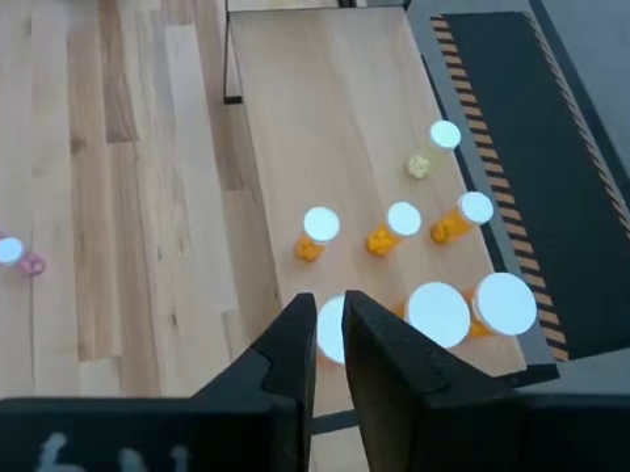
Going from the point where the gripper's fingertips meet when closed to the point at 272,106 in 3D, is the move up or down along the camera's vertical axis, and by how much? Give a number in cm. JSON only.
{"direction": "up", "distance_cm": 14.3}

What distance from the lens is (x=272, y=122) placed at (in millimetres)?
403

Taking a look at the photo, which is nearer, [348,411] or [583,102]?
[348,411]

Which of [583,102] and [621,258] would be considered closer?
[621,258]

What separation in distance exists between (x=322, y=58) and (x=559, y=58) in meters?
1.97

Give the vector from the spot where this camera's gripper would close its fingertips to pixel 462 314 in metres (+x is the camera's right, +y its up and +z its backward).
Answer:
(0.098, -0.035, -0.191)

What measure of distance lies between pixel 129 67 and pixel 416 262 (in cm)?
46.0

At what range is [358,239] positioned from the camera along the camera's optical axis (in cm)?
37.9

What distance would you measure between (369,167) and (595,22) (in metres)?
2.32

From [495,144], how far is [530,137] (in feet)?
0.58

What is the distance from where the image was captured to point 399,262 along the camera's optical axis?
379 millimetres

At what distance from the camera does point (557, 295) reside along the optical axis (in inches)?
59.95

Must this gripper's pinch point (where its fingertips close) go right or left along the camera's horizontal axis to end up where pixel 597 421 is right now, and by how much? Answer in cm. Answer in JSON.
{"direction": "right", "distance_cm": 2.0}

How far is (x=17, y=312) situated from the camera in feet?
1.42

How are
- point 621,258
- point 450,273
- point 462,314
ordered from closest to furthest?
point 462,314 → point 450,273 → point 621,258

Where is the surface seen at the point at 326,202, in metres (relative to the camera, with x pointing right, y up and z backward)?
(0.009, 0.030, -0.385)

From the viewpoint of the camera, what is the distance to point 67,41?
1.823 feet

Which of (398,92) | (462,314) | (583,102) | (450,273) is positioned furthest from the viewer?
(583,102)

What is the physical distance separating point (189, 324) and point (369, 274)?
0.720ft

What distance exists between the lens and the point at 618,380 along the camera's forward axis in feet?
4.78

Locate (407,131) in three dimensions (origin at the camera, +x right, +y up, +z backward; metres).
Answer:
(0.091, 0.104, -0.429)

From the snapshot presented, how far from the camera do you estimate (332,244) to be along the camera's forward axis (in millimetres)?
372

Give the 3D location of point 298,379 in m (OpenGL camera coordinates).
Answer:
(-0.003, -0.022, -0.064)

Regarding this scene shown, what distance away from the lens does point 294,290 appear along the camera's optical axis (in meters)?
0.35

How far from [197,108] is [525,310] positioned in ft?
1.49

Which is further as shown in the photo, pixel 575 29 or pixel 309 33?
pixel 575 29

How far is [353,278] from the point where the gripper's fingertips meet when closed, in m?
0.26
